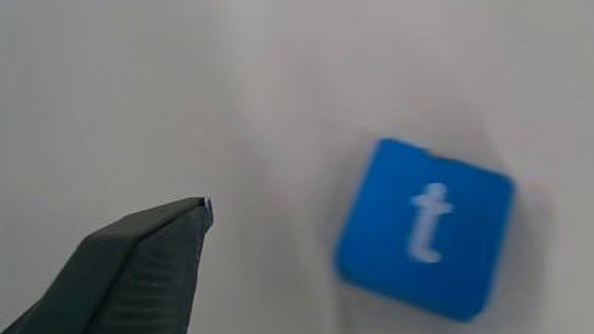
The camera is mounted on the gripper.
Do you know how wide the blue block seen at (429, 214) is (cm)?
3.2
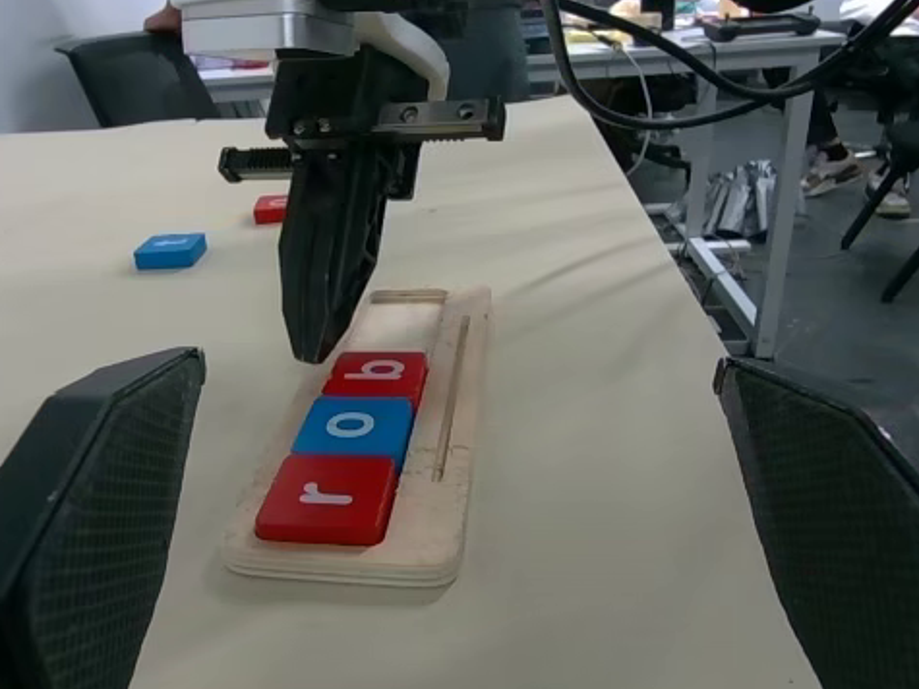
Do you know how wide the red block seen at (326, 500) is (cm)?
3.1
